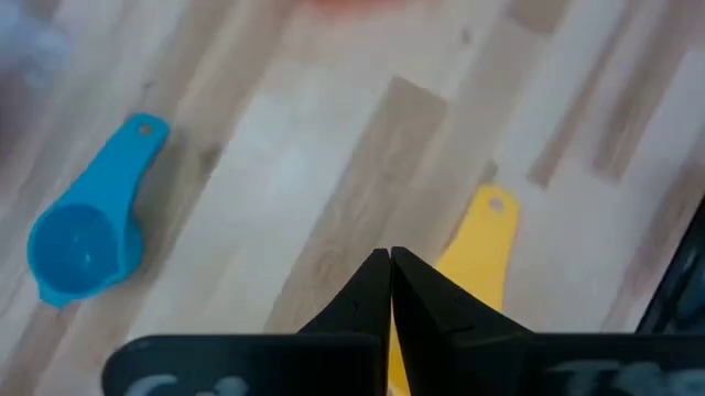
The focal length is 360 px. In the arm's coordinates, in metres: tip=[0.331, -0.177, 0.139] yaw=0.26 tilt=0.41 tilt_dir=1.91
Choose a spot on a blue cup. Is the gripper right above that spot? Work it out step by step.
Blue cup: pixel (84, 245)
Spot straight below the gripper: (377, 241)
Error right in the image ~ -0.214 m
Error up in the image ~ -0.004 m
Image right, in the arm's axes = (cos(yaw), sin(yaw)) = (cos(0.26), sin(0.26)) = (0.966, 0.257)
Image up, in the arm's axes = (-sin(yaw), cos(yaw)) = (-0.257, 0.966)
Move = error right * image right + error up * image up = -0.214 * (0.966, 0.257) + (-0.004) * (-0.257, 0.966) = (-0.206, -0.059) m
Goal = tip + move = (0.331, -0.177) + (-0.206, -0.059) = (0.125, -0.236) m
Distance to move = sqrt((-0.206)**2 + (-0.059)**2) = 0.214 m
Lined up (within 0.02 m)? 0.214 >= 0.02, so no
